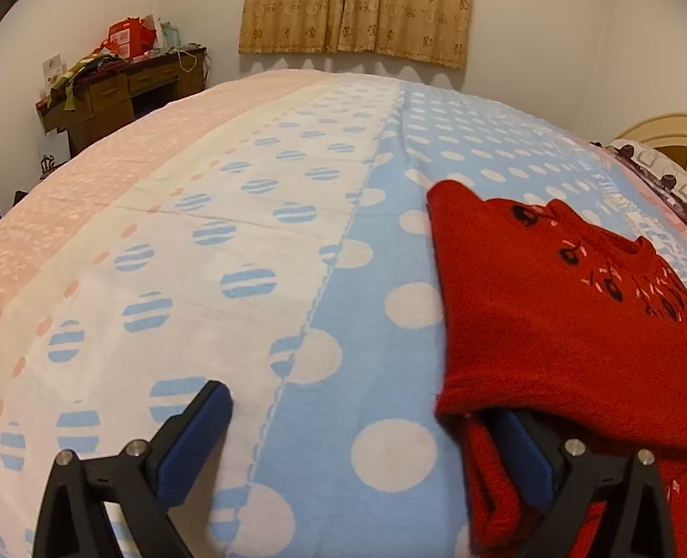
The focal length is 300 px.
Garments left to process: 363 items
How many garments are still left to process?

363 items

quick q: pixel column 425, row 289 farther from cam than pixel column 502, row 79?

no

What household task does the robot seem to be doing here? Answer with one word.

folding

Is the bed at column 273, row 239 farther from the camera than pixel column 484, row 502?

yes

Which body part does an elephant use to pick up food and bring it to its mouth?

An elephant uses its trunk to pick up food.

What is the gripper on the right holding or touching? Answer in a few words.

a red garment

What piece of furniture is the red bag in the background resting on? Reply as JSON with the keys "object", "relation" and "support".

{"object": "red bag", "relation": "on", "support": "wooden desk"}

Depth estimate for pixel column 435, row 194, please. (Unit: mm)

Depth: 215 millimeters.

